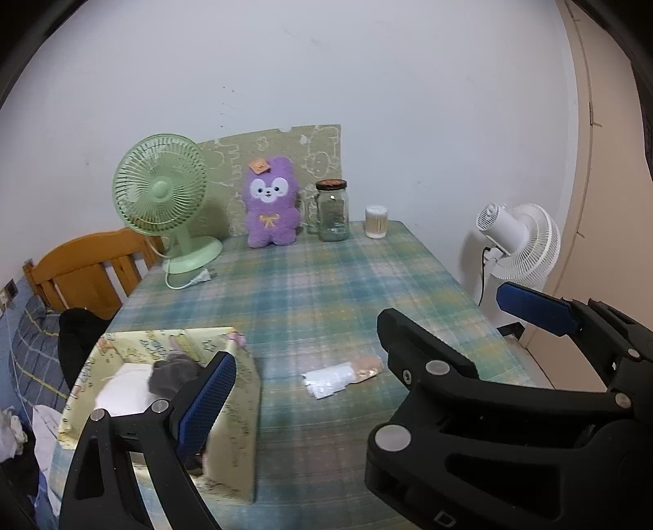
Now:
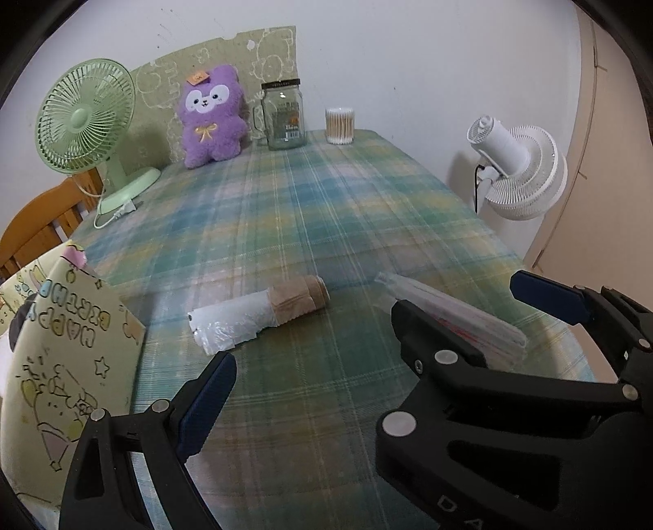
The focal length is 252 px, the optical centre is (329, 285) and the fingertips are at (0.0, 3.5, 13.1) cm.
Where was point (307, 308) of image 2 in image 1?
[372, 374]
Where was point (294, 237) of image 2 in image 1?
[356, 327]
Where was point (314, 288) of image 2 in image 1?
[376, 362]
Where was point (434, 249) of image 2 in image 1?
[443, 335]
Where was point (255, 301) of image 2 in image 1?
[344, 369]
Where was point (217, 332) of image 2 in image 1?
[323, 386]
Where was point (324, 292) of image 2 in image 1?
[381, 364]
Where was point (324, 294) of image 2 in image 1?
[381, 366]
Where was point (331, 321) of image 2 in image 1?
[384, 380]
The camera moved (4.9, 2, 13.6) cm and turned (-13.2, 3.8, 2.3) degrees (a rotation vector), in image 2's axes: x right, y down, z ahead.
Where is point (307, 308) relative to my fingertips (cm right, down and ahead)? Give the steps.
Same point in image 1: (372, 374)
Lens distortion: too large to triangulate
Depth: about 15.5 cm
Right of the camera = (x - centre x) * depth / focal length = (307 - 329) * 15.5 / 252 = -1.4 cm
Down from the camera = (y - centre y) * depth / focal length = (308 - 285) * 15.5 / 252 = 1.4 cm
From the fingertips = (right, down, depth) - fingertips = (-1.4, 1.4, 15.5) - (0.0, 3.5, 13.1) = (-1.4, -2.1, 2.4) cm
If I closed now, would that point be between the fingertips? no
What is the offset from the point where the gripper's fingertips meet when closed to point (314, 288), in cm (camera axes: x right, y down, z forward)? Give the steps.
Same point in image 1: (376, 362)
Lens distortion: too large to triangulate
Depth: about 16.5 cm
Right of the camera = (x - centre x) * depth / focal length = (314 - 329) * 16.5 / 252 = -1.0 cm
Down from the camera = (y - centre y) * depth / focal length = (288 - 285) * 16.5 / 252 = 0.2 cm
From the fingertips = (right, down, depth) - fingertips = (-1.0, 0.2, 16.5) - (0.0, 3.5, 13.1) = (-1.0, -3.3, 3.4) cm
If I closed now, would that point be between the fingertips? no
